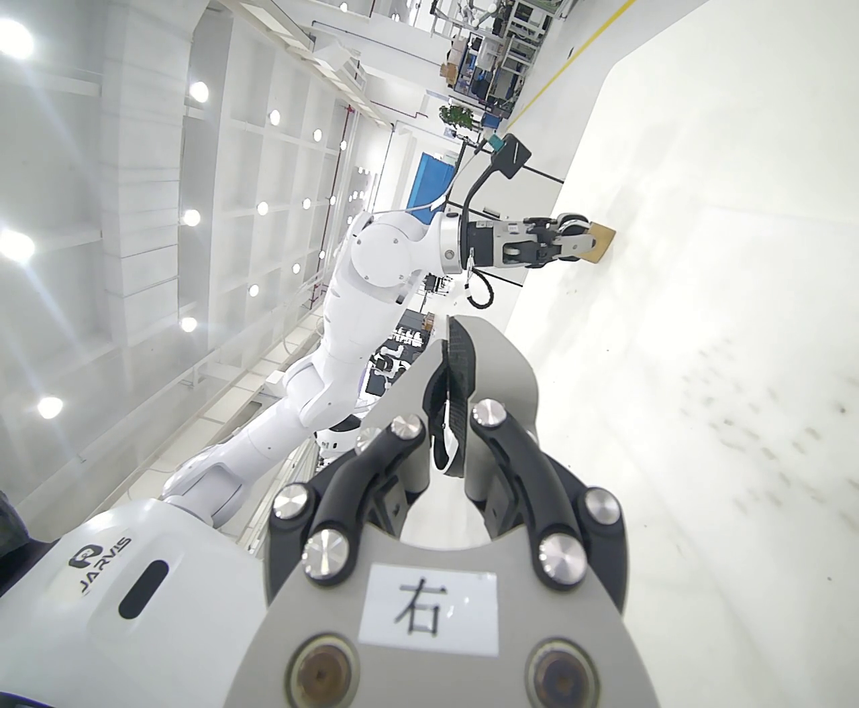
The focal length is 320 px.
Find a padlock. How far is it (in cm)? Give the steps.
Location: (598, 241)
Endpoints: (588, 261), (604, 226)
Size in the image = √((604 - 588)² + (261 - 226)²) = 38 px
Real size ≈ 4.4 cm
Distance from the camera = focal length · real size / size in the image = 320 · 4.4 / 38 = 37.1 cm
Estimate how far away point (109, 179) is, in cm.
254.2
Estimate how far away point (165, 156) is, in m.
2.962
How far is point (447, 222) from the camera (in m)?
0.381
